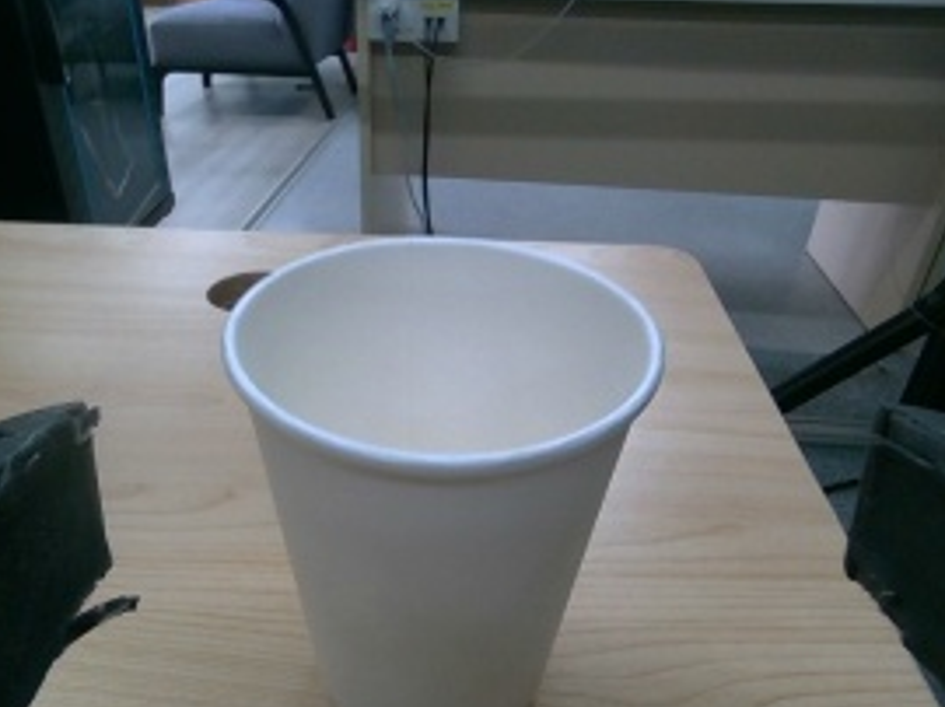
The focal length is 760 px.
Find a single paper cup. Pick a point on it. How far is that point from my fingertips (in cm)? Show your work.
Where the fingertips would meet: at (470, 428), depth ≈ 11.2 cm
Single paper cup: at (442, 491), depth ≈ 12.5 cm
Forward = object depth − fingertip depth = 12.5 − 11.2 = 1.3 cm
Right of the fingertips ≈ -0.4 cm
Down from the fingertips ≈ 1.1 cm
Distance = √(forward² + right² + down²) = √(1.3² + (-0.4)² + 1.1²) = 1.7 cm
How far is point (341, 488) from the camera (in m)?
0.132
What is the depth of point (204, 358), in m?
0.355
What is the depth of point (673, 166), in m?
1.526
